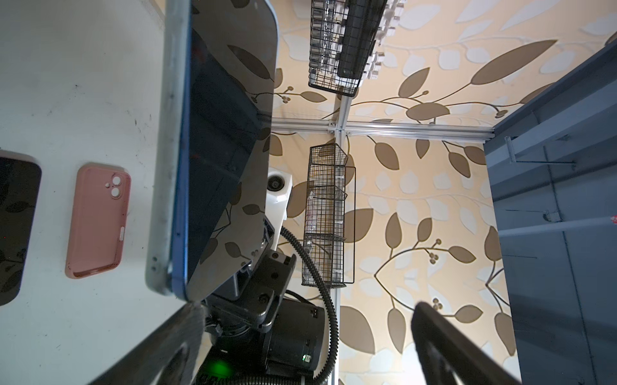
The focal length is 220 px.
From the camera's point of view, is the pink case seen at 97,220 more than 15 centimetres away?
yes

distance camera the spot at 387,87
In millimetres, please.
620 millimetres

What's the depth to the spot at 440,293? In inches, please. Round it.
26 inches

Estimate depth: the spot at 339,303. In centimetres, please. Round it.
64 centimetres

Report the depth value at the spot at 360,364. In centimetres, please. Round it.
61 centimetres

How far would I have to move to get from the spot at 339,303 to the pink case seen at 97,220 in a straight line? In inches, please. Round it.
23 inches

